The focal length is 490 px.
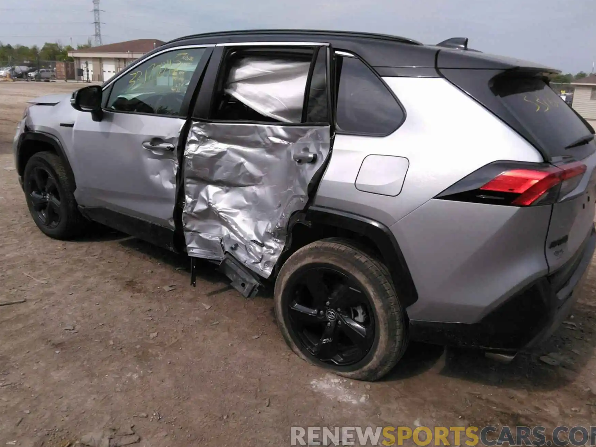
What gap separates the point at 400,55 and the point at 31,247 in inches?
149

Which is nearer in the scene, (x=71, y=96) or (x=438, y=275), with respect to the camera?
(x=438, y=275)

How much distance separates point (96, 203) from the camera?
13.8 feet

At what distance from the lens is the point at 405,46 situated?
268cm

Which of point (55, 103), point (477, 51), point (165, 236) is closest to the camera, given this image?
point (477, 51)

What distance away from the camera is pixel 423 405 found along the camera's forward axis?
8.89ft

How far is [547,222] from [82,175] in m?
3.61

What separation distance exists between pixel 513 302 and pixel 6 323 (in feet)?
10.3

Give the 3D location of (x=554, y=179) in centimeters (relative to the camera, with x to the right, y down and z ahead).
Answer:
(116, -20, 222)

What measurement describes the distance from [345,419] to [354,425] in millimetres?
60

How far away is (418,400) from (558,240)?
1136 mm

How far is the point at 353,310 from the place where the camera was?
2828 millimetres

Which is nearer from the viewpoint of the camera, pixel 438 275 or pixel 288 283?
pixel 438 275

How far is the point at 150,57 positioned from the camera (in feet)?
12.7

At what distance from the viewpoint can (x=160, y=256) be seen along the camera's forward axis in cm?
456

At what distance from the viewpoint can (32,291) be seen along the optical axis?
3.77 metres

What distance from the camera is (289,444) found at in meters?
2.43

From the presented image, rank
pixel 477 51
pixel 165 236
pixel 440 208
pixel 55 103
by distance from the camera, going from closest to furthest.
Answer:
pixel 440 208 < pixel 477 51 < pixel 165 236 < pixel 55 103

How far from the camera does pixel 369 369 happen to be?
2.78 metres

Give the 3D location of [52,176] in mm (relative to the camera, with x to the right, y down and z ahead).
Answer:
(-2239, -428, 4499)

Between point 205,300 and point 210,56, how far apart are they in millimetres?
1811

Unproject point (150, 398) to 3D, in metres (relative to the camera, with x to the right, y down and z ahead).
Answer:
(-0.80, 0.95, 2.67)

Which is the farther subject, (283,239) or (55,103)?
(55,103)
